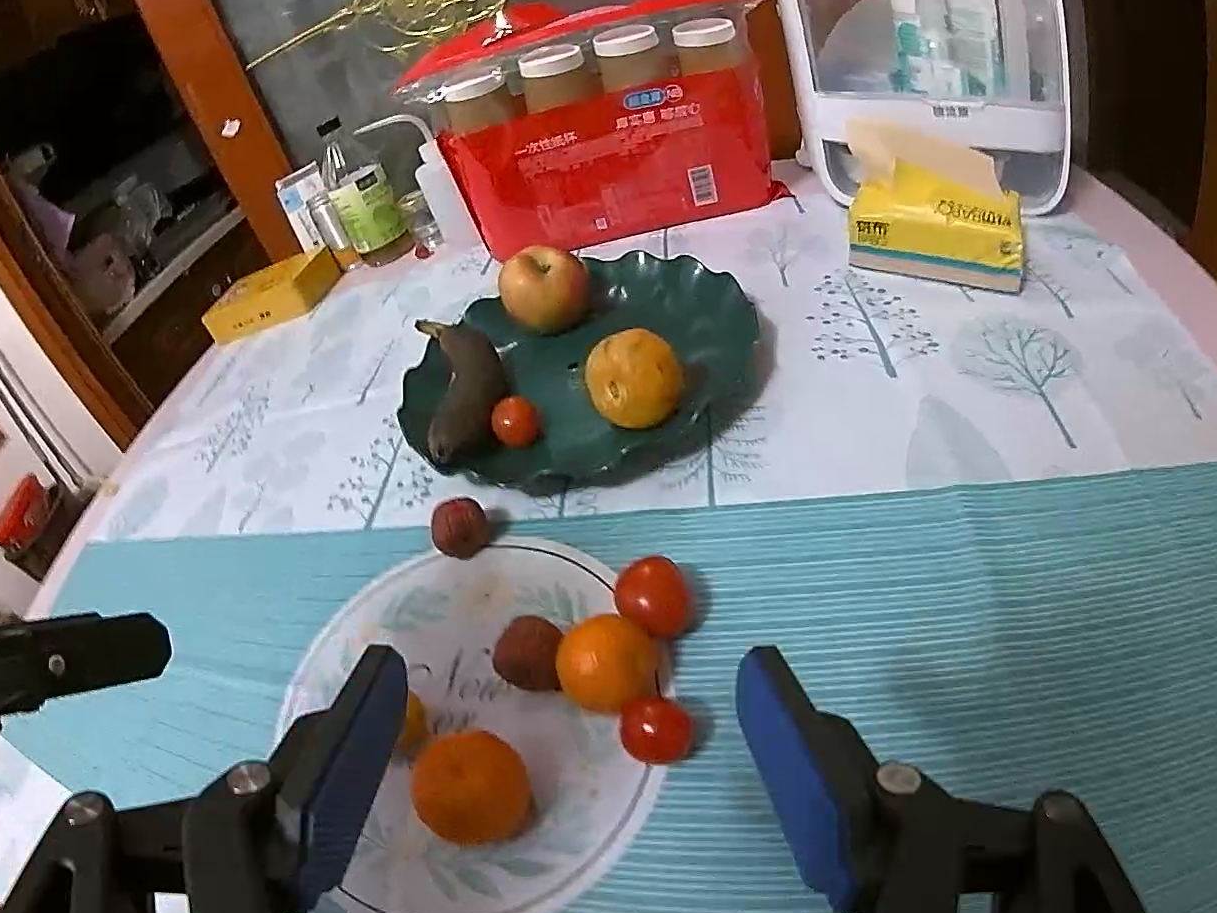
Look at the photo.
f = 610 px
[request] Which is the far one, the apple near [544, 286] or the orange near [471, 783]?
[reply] The apple
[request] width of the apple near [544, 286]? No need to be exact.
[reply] 64 mm
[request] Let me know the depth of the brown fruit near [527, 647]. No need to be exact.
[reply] 246 mm
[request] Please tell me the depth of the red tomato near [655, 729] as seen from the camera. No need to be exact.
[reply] 210 mm
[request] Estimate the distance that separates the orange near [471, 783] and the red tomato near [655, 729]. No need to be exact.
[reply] 70 mm
